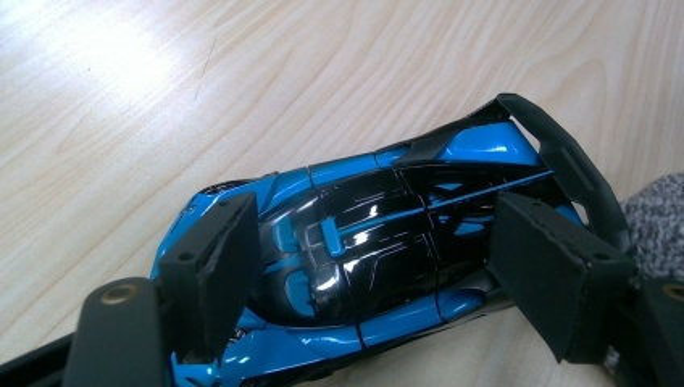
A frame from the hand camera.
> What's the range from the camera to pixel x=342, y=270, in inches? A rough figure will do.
around 4 inches
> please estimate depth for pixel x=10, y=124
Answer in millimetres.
around 160 millimetres
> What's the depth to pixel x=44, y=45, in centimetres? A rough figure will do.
around 18 centimetres
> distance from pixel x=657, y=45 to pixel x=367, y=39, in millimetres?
around 159 millimetres
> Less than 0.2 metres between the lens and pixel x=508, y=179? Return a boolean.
true
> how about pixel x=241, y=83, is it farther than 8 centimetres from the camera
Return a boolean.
true
